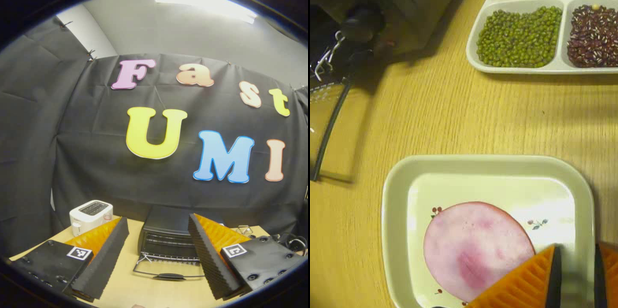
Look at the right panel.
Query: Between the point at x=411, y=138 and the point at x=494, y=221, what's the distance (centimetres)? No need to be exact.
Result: around 11cm
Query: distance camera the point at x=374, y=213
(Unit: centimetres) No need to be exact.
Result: around 22cm
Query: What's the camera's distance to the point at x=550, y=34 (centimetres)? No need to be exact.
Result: around 16cm
